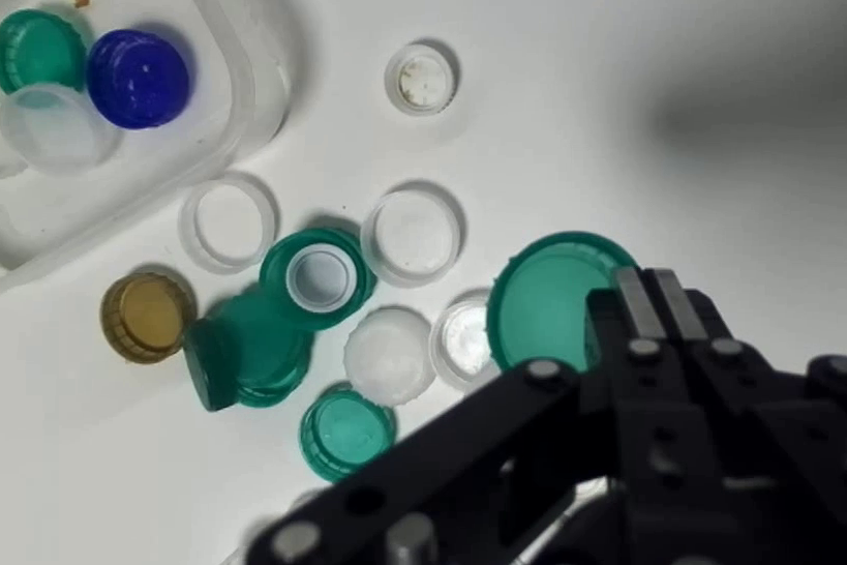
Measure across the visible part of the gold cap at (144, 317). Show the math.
Actual span ≈ 4.3 cm
Edge pixels: (126, 360), (163, 274)
Span in pixels = √((163 − 126)² + (360 − 274)²) = 94 px
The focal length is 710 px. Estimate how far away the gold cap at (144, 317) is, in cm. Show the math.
Distance from the camera = focal length × actual span ÷ span in pixels = 710 × 4.3 ÷ 94 = 32.5 cm
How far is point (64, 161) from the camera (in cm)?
30.3
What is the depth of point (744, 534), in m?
0.076
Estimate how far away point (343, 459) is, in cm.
31.3
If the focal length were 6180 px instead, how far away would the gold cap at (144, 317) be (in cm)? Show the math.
Distance from the camera = focal length × actual span ÷ span in pixels = 6180 × 4.3 ÷ 94 = 282.7 cm
